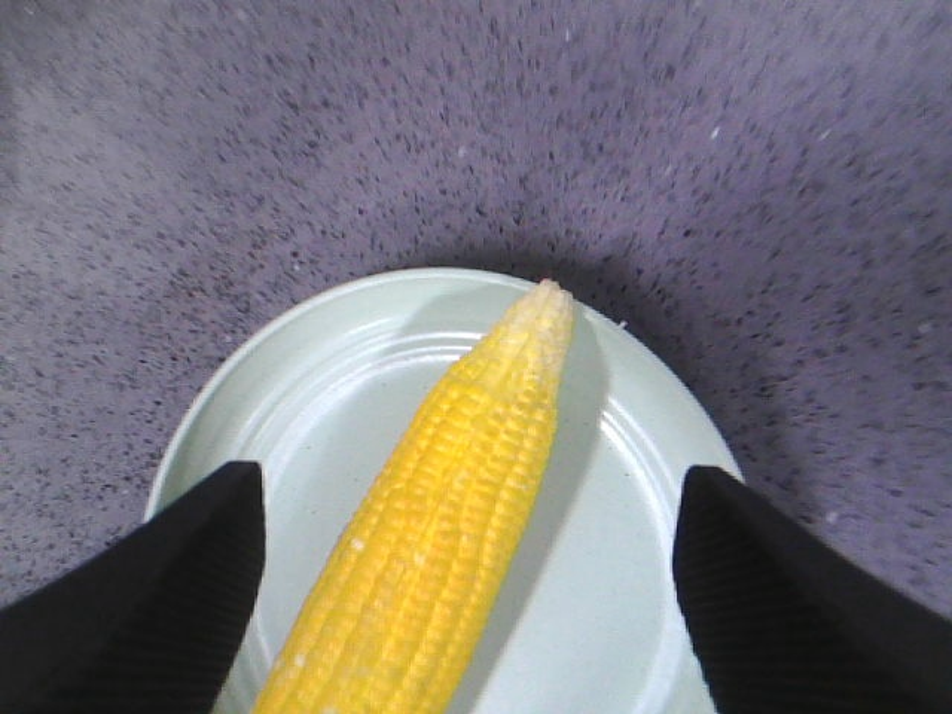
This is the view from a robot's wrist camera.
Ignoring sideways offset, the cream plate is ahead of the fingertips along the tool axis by 12 centimeters.
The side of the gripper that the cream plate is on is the left.
